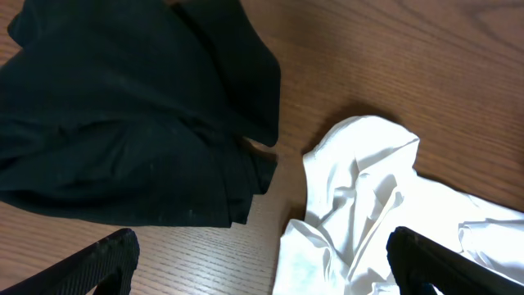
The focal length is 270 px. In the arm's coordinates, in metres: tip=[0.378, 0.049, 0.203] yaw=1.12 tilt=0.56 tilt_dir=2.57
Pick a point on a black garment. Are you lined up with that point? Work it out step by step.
Black garment: at (141, 79)
Spot straight below the gripper: (248, 197)
Offset right in the image ~ -0.103 m
Offset up in the image ~ 0.111 m
Image right, in the arm's axes = (cos(yaw), sin(yaw)) = (cos(1.12), sin(1.12)) = (0.436, 0.900)
Image up, in the arm's axes = (-sin(yaw), cos(yaw)) = (-0.900, 0.436)
Move = offset right * image right + offset up * image up = -0.103 * (0.436, 0.900) + 0.111 * (-0.900, 0.436) = (-0.145, -0.044) m
Target = tip + move = (0.378, 0.049) + (-0.145, -0.044) = (0.233, 0.005) m
Length of the move = sqrt((-0.145)**2 + (-0.044)**2) = 0.152 m
Lined up (within 0.02 m)? 0.152 >= 0.02, so no
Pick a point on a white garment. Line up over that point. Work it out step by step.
White garment: at (370, 197)
Spot straight below the gripper: (248, 197)
Offset right in the image ~ 0.135 m
Offset up in the image ~ 0.001 m
Image right, in the arm's axes = (cos(yaw), sin(yaw)) = (cos(1.12), sin(1.12)) = (0.436, 0.900)
Image up, in the arm's axes = (-sin(yaw), cos(yaw)) = (-0.900, 0.436)
Move = offset right * image right + offset up * image up = 0.135 * (0.436, 0.900) + 0.001 * (-0.900, 0.436) = (0.058, 0.122) m
Target = tip + move = (0.378, 0.049) + (0.058, 0.122) = (0.436, 0.171) m
Length of the move = sqrt(0.058**2 + 0.122**2) = 0.135 m
Lined up to begin with (within 0.02 m)? 0.135 >= 0.02, so no
